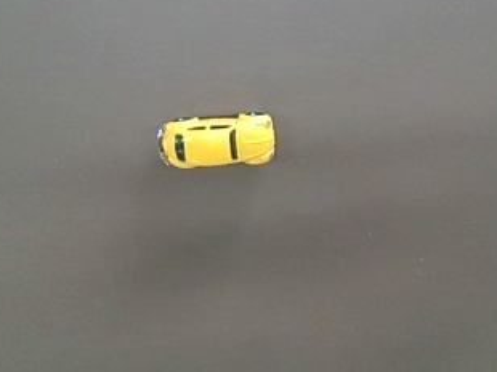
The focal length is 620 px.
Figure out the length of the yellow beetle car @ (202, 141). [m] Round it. 0.11 m
